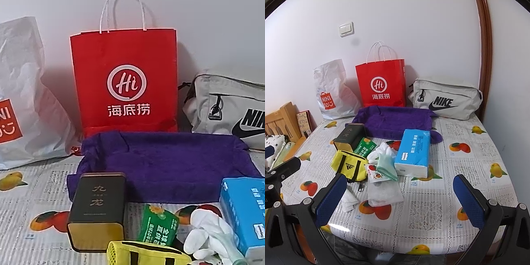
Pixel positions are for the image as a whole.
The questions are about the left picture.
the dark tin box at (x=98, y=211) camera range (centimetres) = 36
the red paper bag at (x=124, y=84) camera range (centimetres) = 61
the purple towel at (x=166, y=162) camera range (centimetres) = 58
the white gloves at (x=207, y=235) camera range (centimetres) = 32
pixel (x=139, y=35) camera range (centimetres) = 56
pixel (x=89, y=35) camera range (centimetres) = 56
